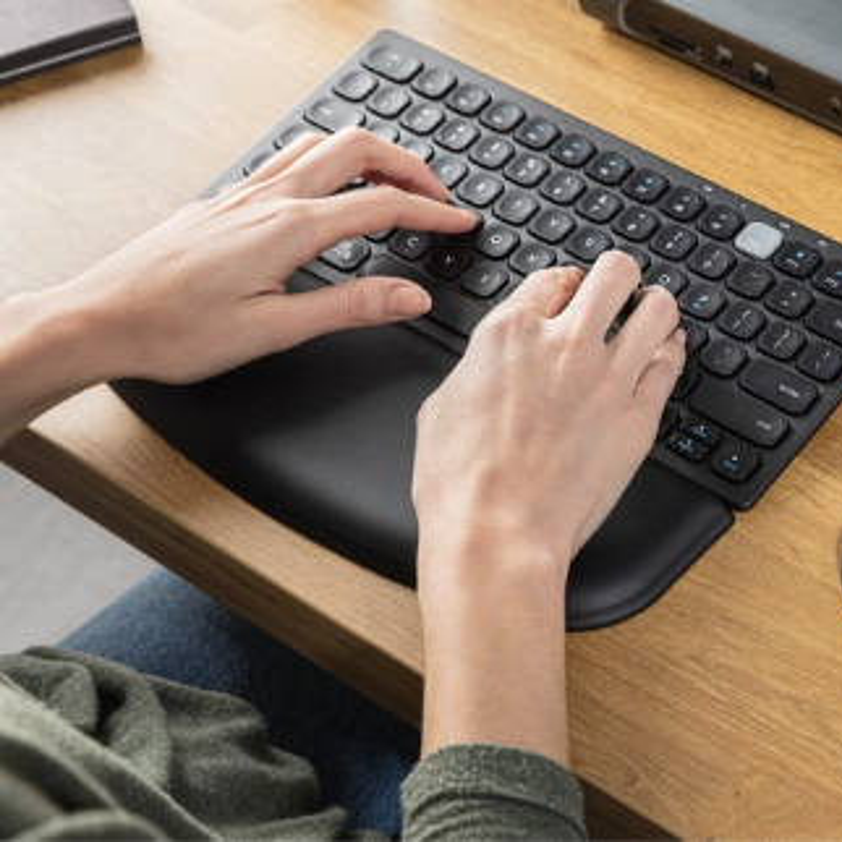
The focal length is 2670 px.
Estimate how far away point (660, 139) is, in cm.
129.7
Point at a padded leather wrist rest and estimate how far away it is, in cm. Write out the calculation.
Pixel: (364, 461)
Edge pixels: (118, 383), (694, 555)
Span in the image = √((694 - 118)² + (555 - 383)²) = 601 px
True span ≈ 26.0 cm
Distance = focal length · true span / span in the image = 2670 · 26.0 / 601 = 115.5 cm
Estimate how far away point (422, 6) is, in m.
1.372
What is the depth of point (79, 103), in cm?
133.0
